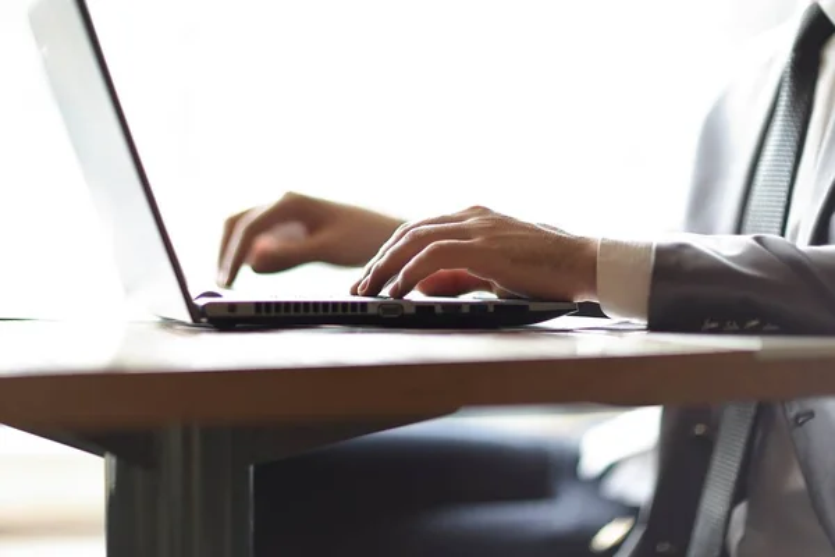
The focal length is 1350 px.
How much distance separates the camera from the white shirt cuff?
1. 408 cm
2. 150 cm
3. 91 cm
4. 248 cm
3
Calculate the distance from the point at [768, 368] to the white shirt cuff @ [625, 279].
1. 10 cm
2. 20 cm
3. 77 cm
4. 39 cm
2
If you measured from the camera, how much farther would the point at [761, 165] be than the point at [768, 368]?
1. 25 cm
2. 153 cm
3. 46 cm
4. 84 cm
3
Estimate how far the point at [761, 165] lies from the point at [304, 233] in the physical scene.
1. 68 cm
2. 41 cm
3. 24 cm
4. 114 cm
2
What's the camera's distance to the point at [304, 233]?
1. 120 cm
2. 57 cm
1
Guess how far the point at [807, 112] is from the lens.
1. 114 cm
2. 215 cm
1
